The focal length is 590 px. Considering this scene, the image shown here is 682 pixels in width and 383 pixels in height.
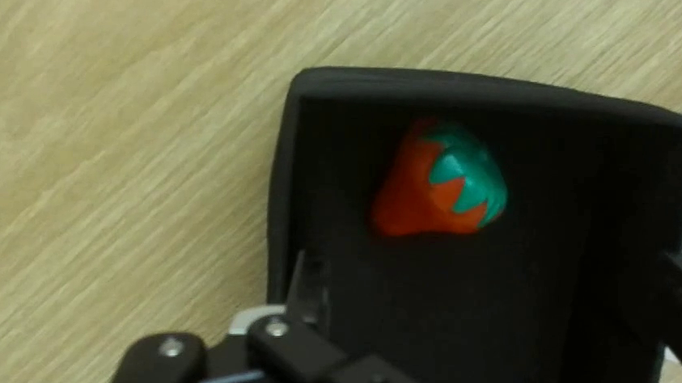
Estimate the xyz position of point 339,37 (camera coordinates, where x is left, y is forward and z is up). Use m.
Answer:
(0.000, 0.231, 0.060)

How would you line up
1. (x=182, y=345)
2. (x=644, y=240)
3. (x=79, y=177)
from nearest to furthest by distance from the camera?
(x=182, y=345) → (x=644, y=240) → (x=79, y=177)

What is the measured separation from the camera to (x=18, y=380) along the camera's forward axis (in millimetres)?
257

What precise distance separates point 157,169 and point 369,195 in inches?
3.30

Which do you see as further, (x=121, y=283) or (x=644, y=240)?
(x=121, y=283)

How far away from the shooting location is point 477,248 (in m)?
0.248

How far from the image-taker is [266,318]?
0.383ft

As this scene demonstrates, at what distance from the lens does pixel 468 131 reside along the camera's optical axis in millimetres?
220

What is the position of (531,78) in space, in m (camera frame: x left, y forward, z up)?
(-0.078, 0.240, 0.047)

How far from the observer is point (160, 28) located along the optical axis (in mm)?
227

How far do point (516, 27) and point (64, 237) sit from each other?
0.199 m

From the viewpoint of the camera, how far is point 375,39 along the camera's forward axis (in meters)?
0.232

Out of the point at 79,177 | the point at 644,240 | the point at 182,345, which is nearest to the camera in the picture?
the point at 182,345

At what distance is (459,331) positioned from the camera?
10.16 inches

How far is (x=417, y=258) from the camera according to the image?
0.810ft

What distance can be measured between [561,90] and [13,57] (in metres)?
0.194

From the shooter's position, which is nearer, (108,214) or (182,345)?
(182,345)

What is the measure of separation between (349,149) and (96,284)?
0.384 ft

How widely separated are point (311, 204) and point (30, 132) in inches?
4.27

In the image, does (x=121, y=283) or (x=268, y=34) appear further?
(x=121, y=283)

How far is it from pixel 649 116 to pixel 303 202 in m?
0.128

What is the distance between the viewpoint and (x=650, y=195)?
215 mm

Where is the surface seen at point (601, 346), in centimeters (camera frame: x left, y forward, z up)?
(-10.8, 23.9, -6.5)
